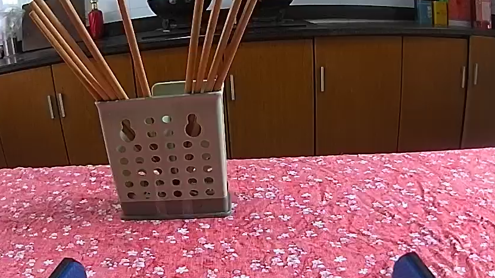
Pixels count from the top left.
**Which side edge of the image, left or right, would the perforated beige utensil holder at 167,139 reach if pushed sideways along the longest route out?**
Right

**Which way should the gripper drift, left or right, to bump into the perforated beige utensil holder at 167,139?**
Left

